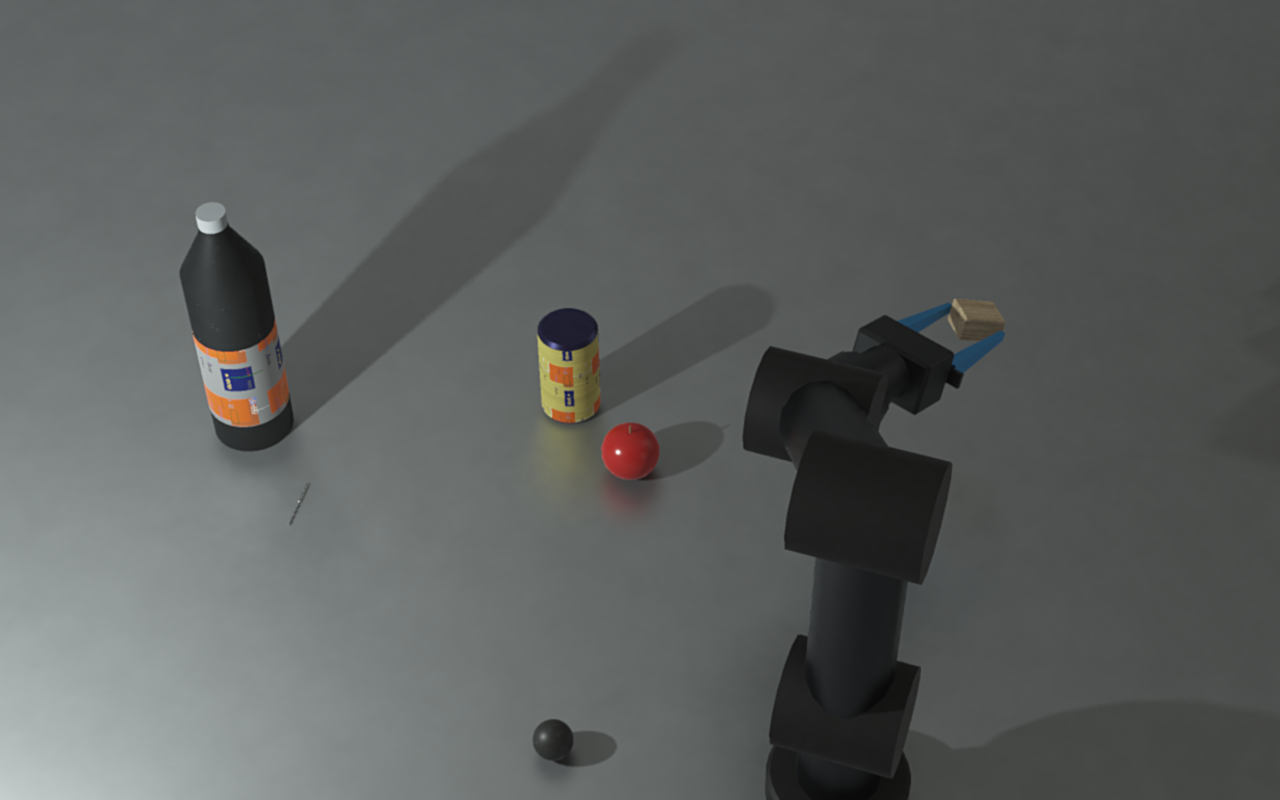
Query: If I'm looking through this camera, how far away is the can at (569,365)? I need it in centimetres. No need to be exact.
Result: ~226 cm
Query: What is the distance between the camera and the surface at (915,656)? I need it in centimetres. No need to be exact.
Result: ~211 cm
Query: In the actual world, the ball at (553,739) is how far from the bottle at (235,335)? I need it in centimetres. No need to be exact.
Result: ~55 cm
